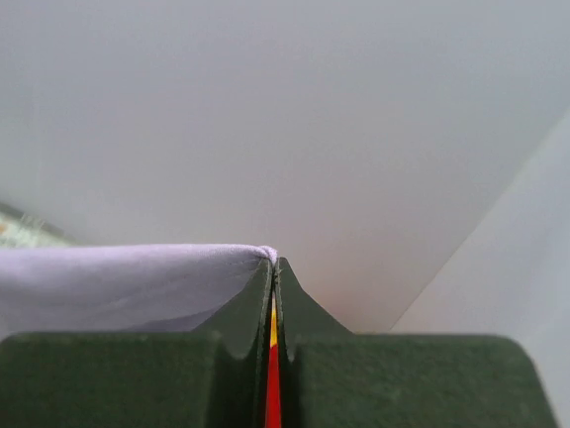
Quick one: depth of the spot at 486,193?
Around 24.0 inches
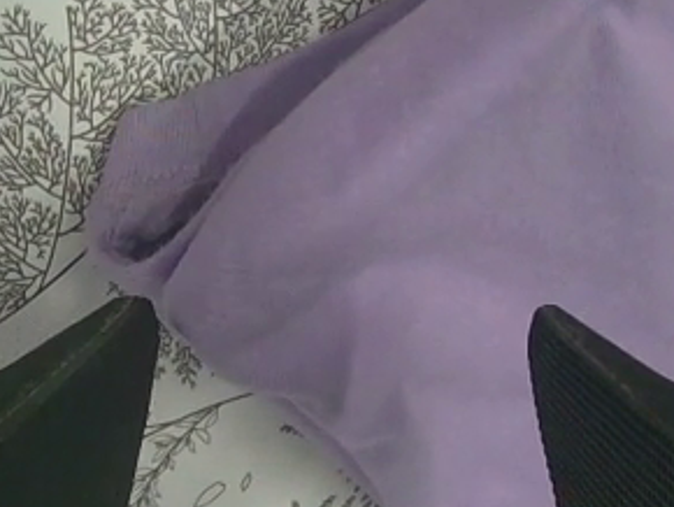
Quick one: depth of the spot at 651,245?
Around 8.5 inches
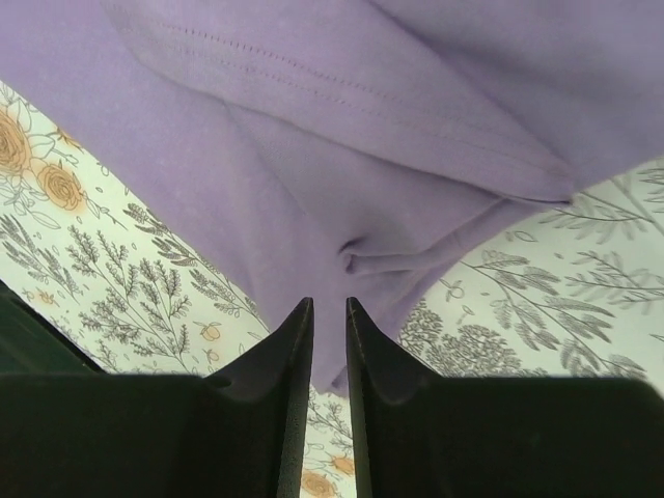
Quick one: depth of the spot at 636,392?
Around 1.3 inches
